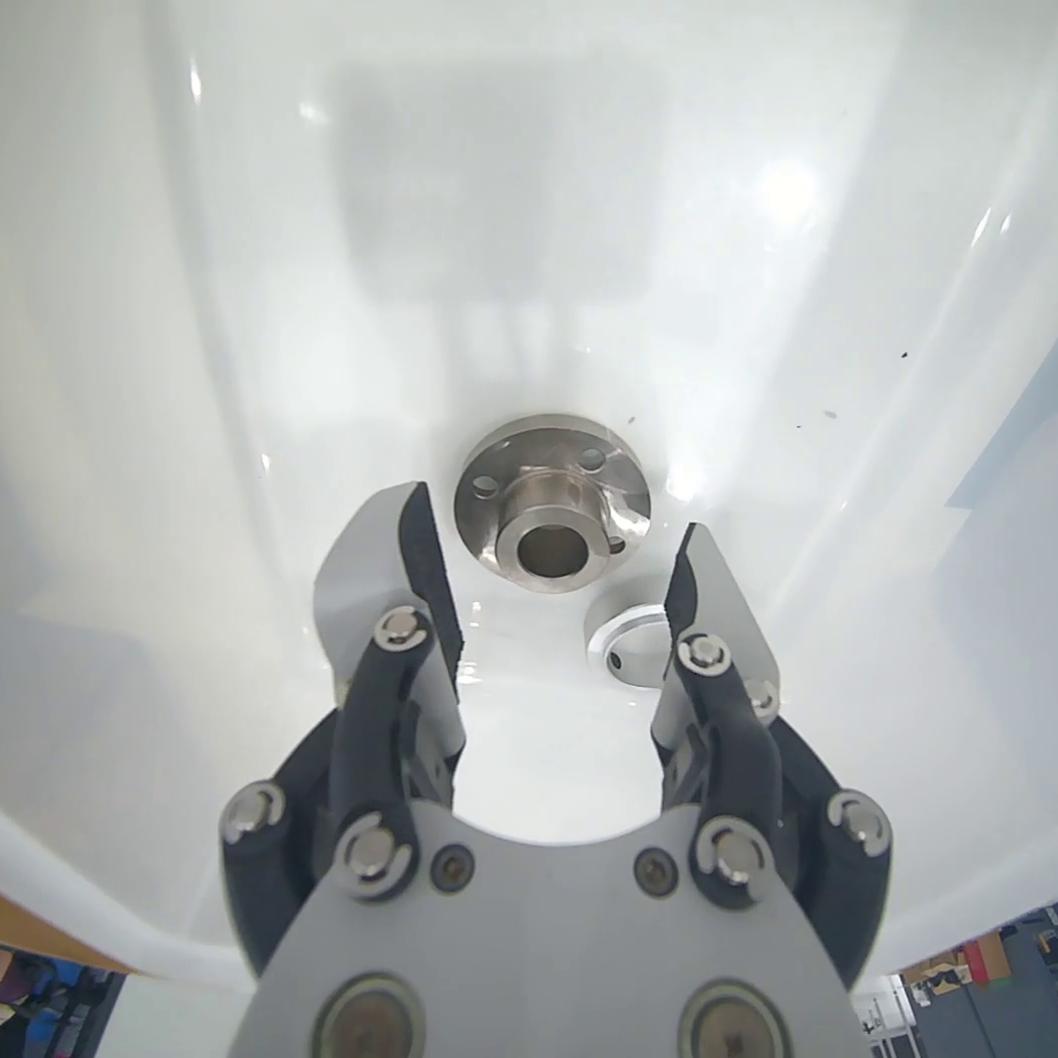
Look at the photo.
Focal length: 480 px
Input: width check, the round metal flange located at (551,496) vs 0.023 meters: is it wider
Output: yes
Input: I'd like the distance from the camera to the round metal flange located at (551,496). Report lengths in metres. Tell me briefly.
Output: Approximately 0.121 meters.
